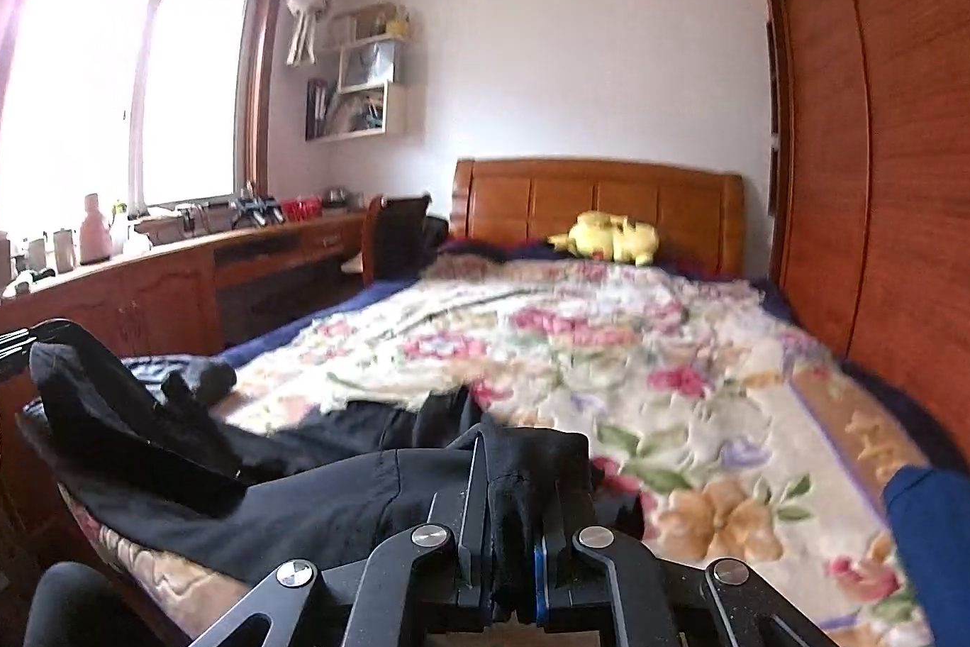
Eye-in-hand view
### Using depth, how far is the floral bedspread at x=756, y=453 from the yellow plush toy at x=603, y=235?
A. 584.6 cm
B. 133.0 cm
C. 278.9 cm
B

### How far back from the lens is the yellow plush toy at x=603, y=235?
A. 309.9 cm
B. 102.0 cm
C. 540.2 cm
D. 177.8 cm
D

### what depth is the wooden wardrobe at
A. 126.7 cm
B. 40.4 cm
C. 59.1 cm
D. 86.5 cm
D

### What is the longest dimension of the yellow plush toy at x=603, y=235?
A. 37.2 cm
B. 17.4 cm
A

